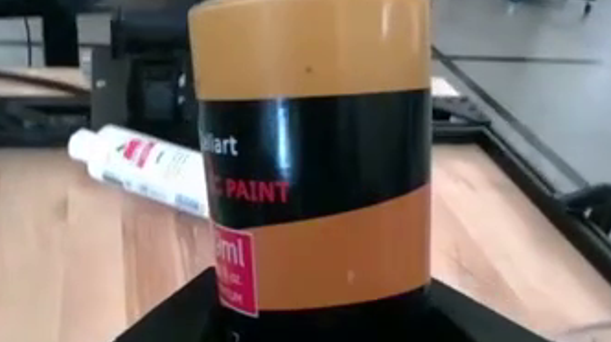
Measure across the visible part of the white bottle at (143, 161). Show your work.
Real span ~ 4.8 cm
Endpoints: (133, 192), (152, 139)
Apparent span = sqrt((152 - 133)**2 + (192 - 139)**2) = 56 px
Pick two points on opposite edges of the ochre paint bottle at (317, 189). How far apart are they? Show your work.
Real span ~ 3.1 cm
Endpoints: (208, 189), (429, 189)
Apparent span = 429 - 208 = 221 px
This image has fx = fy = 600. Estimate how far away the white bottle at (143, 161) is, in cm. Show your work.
Distance = focal length * real span / apparent span = 600 * 4.8 / 56 = 51.4 cm
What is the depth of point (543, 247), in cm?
54.0
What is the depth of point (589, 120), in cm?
290.2
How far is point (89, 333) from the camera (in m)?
0.397
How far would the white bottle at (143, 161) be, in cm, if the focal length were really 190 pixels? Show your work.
Distance = focal length * real span / apparent span = 190 * 4.8 / 56 = 16.3 cm
